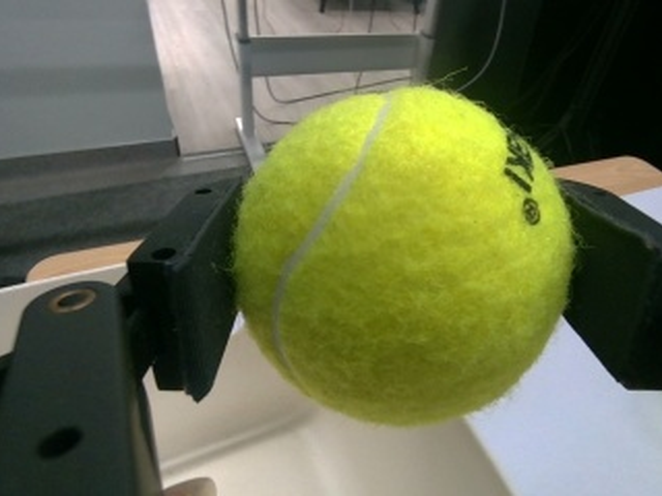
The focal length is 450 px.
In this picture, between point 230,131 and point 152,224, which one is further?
point 230,131

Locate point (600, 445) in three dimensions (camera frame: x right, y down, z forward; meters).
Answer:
(0.186, 0.136, 0.293)

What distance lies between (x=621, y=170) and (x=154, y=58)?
148.1cm

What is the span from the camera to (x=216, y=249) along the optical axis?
92 mm

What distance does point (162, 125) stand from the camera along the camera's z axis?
5.598 ft

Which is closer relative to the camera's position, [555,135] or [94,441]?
[94,441]

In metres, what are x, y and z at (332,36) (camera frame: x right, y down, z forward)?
(0.006, -0.797, 1.686)

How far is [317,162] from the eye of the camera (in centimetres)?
8.2

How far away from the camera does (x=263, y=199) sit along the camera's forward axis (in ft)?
0.29

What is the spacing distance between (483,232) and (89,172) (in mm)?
1832

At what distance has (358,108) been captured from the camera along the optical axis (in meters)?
0.08

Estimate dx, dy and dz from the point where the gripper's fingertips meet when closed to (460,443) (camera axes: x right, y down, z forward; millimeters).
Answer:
(33, 74, 48)

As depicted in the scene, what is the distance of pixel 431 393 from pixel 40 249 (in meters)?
1.55

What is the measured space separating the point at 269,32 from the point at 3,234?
7.140 ft

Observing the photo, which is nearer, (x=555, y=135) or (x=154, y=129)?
(x=555, y=135)

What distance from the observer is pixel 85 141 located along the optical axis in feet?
5.40

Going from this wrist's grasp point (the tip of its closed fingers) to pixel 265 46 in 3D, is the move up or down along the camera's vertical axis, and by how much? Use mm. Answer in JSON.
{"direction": "up", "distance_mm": 722}

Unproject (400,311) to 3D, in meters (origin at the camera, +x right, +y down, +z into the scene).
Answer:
(0.012, 0.011, 0.076)

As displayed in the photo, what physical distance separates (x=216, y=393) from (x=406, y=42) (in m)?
1.85

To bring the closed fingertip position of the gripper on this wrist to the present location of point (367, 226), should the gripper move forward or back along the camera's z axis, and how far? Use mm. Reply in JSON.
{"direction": "back", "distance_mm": 31}

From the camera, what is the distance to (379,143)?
7.8 centimetres

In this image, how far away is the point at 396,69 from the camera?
1.89 metres

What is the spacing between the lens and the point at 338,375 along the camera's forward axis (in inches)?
3.31

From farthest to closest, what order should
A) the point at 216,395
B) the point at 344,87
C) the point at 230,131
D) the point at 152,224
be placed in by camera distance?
the point at 344,87, the point at 230,131, the point at 152,224, the point at 216,395

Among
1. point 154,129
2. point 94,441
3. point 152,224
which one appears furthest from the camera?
point 154,129

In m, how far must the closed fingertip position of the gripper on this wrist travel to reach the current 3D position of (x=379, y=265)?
0.03

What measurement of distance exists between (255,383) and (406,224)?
0.22 m
